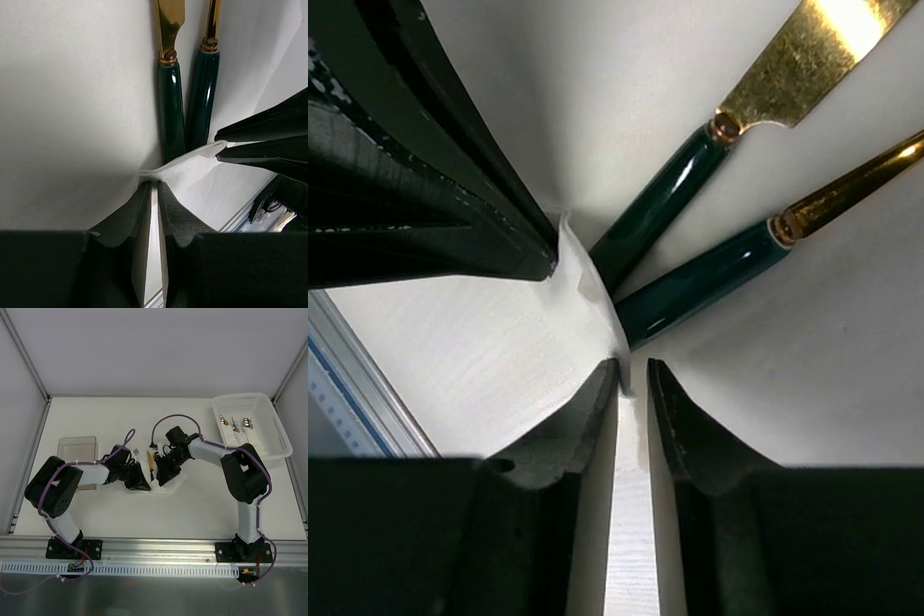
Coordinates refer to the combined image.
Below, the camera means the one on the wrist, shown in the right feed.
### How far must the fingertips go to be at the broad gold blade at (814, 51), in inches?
3.7 inches

